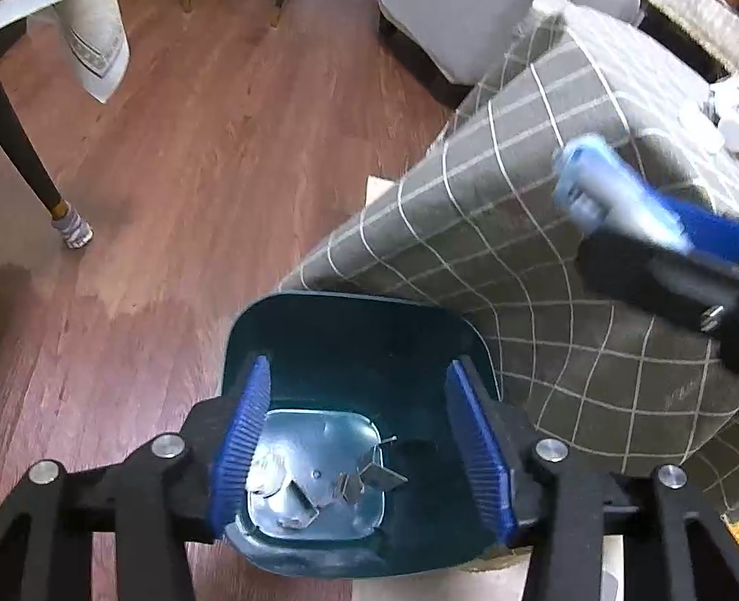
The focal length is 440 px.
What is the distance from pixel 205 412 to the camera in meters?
0.092

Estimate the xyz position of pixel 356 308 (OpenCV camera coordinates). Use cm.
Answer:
(-1.1, 0.7, 37.3)

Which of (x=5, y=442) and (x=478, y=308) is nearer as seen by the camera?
(x=478, y=308)

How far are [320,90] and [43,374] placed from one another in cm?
86.8

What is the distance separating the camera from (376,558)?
47.2 centimetres

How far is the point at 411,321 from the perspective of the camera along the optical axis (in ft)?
1.287

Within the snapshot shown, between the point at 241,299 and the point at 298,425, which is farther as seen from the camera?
the point at 241,299

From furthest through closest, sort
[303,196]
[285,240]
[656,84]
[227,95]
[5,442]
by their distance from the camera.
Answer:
[227,95], [303,196], [285,240], [5,442], [656,84]

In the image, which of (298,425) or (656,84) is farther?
(298,425)

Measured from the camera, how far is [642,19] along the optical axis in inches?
44.22

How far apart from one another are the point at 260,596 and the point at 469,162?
536 mm

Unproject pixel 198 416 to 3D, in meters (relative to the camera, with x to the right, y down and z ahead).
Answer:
(-0.038, 0.027, 0.091)

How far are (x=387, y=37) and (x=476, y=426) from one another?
1439mm

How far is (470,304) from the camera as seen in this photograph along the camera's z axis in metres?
0.363

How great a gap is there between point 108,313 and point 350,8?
1.331 metres

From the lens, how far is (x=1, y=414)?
0.429 meters

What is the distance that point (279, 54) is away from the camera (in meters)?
1.017

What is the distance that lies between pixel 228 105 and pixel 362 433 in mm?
736

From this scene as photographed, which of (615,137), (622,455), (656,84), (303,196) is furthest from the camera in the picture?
(303,196)

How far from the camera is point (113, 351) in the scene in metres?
0.538

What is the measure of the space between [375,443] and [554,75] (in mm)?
492

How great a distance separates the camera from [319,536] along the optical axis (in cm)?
49.0

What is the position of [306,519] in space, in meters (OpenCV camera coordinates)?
(-0.076, 0.279, 0.496)
